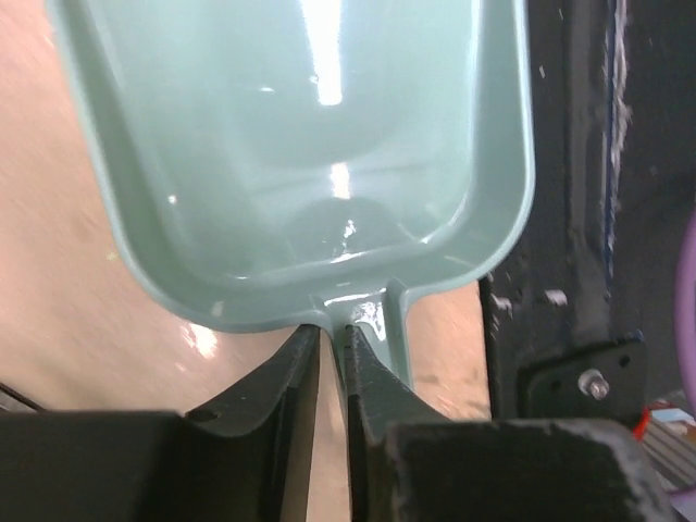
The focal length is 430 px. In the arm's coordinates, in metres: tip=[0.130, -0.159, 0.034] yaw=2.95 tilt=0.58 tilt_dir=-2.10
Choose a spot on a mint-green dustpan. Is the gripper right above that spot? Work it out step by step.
Mint-green dustpan: pixel (318, 162)
Spot straight below the gripper: (328, 327)
Gap right in the image ≈ 0.000 m
Gap up in the image ≈ 0.056 m
Image right, in the arm's axes = (cos(yaw), sin(yaw)) = (cos(2.95), sin(2.95)) = (-0.982, 0.190)
Image up, in the arm's axes = (-sin(yaw), cos(yaw)) = (-0.190, -0.982)
Move = gap right · image right + gap up · image up = 0.000 · (-0.982, 0.190) + 0.056 · (-0.190, -0.982) = (-0.011, -0.055) m
Target = tip + move = (0.130, -0.159) + (-0.011, -0.055) = (0.119, -0.214) m
Distance to move = √((-0.011)² + (-0.055)²) = 0.056 m
Lined up (within 0.02 m)? 0.056 ≥ 0.02, so no
